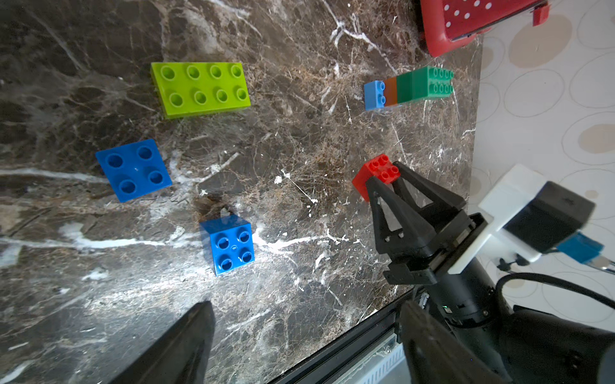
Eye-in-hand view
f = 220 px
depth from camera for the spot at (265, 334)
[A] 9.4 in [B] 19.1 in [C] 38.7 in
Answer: A
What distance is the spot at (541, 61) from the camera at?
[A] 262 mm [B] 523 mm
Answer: B
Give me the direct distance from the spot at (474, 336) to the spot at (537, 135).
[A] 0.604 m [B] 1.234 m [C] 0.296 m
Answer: A
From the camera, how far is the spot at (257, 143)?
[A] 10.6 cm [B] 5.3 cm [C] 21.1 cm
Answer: C
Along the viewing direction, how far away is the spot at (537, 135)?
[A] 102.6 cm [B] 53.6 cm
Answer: B
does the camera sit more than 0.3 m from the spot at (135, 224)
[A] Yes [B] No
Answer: B
